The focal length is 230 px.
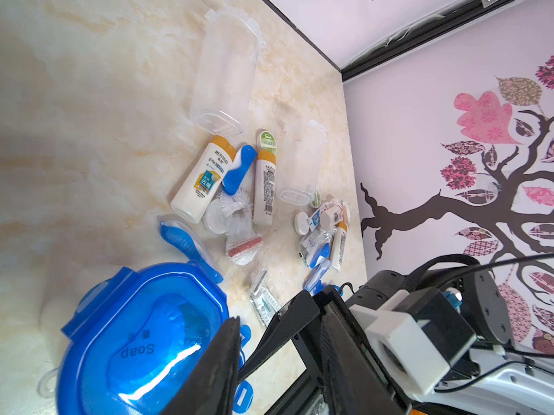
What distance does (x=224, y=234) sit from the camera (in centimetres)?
34.2

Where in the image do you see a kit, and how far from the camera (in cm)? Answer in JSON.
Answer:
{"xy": [137, 350], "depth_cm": 12.3}

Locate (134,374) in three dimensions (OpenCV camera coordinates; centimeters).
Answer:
(-7.2, 7.9, 12.1)

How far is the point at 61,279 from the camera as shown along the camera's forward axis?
20.6 centimetres

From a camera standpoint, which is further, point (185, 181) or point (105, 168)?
point (185, 181)

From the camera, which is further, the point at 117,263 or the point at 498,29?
the point at 498,29

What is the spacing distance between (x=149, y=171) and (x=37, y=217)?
10.1 cm

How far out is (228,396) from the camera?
79mm

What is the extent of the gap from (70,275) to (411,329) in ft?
0.885

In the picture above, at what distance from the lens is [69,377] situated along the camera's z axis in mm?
104

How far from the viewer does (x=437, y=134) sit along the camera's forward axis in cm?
68.6

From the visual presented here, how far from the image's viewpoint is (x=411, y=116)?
2.380 feet

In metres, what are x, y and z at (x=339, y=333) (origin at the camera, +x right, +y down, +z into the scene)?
(0.022, 0.041, 0.083)

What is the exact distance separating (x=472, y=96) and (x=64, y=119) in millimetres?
876

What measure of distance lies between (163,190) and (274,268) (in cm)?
22.7

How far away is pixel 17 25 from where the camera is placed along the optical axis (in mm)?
195

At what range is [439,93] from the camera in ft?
2.217

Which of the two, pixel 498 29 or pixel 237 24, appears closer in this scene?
pixel 237 24
